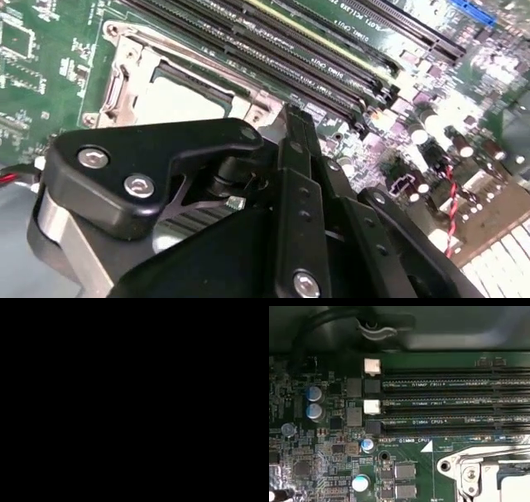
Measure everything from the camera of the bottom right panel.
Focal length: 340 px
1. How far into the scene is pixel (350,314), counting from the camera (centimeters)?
14.9 cm.
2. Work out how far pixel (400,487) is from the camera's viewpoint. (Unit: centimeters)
16.8 cm.
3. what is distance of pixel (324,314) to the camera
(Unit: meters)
0.147 m.
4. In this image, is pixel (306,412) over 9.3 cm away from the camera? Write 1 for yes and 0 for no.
1
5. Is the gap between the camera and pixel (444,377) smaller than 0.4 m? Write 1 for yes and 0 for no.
1
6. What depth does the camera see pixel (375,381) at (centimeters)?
16.6 cm.
